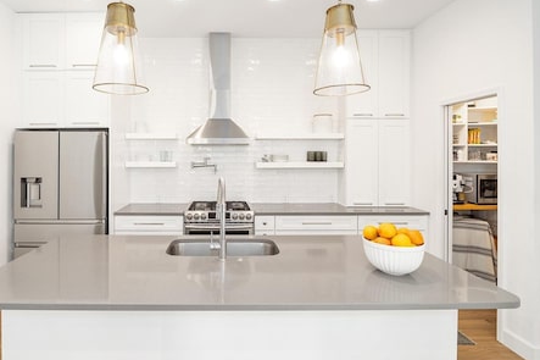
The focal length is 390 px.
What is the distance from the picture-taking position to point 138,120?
453cm

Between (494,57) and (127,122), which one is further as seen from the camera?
(127,122)

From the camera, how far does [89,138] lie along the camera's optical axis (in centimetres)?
358

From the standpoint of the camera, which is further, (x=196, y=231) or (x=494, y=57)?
(x=196, y=231)

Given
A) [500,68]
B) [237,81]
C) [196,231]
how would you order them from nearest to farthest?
1. [500,68]
2. [196,231]
3. [237,81]

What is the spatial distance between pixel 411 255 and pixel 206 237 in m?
1.29

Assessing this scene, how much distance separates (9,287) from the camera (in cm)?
158

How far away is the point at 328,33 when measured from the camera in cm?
194

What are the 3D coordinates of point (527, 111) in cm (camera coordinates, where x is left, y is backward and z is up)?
(-181, -299, 50)

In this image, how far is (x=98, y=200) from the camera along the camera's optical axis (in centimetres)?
365

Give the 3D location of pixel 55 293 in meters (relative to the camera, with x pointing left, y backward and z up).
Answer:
(0.88, -1.54, -0.46)

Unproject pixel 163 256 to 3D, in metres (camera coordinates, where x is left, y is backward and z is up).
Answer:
(0.59, -2.14, -0.42)

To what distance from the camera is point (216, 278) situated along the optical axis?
5.92 feet

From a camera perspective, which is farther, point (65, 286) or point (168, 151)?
point (168, 151)

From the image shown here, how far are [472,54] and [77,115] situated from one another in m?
3.69

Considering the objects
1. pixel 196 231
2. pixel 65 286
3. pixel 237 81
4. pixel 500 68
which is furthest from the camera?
pixel 237 81

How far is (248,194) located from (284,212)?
76 centimetres

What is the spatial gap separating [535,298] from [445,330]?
164 centimetres

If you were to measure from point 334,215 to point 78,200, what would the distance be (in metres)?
2.59

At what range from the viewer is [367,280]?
6.13 ft

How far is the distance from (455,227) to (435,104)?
1.53 m

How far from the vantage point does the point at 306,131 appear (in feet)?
15.8

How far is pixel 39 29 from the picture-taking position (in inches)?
141
